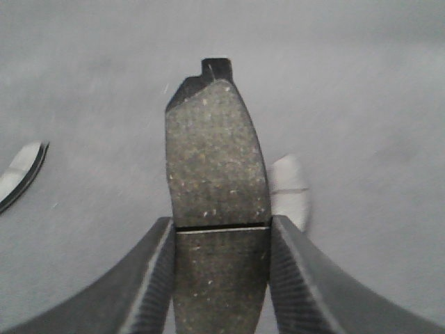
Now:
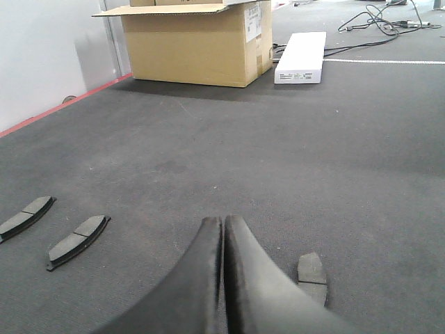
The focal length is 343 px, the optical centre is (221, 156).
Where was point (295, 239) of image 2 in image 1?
[265, 140]
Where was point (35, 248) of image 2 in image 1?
out of view
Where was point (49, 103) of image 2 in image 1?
out of view
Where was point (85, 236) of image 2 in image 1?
[24, 171]
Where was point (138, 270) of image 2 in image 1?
[96, 203]
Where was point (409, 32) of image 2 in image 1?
out of view
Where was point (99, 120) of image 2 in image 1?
[3, 12]
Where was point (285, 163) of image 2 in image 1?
[243, 46]
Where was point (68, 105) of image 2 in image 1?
out of view
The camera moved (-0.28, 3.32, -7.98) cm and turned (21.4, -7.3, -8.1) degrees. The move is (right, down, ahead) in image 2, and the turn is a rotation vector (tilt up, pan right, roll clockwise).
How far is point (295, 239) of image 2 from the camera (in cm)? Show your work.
In image 1: (265, 140)
Lens distortion: small
With the camera's turn undone = (265, 140) rotated by (-21.4, 7.3, 8.1) degrees = (307, 284)
Parallax in y = 284 - 239 = 45 px
Pixels from centre = 284 - 156 = 128 px
Depth = (focal length * move down - pixels from centre * move ahead) / parallax = (343 * 3.32 - 128 * (-7.98)) / 45 = (1138.76 - (-1021.44)) / 45 = 2160.2 / 45 = 48.0 cm
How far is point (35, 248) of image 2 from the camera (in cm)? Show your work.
In image 1: out of view, so can't triangulate
Depth: about 51.0 cm
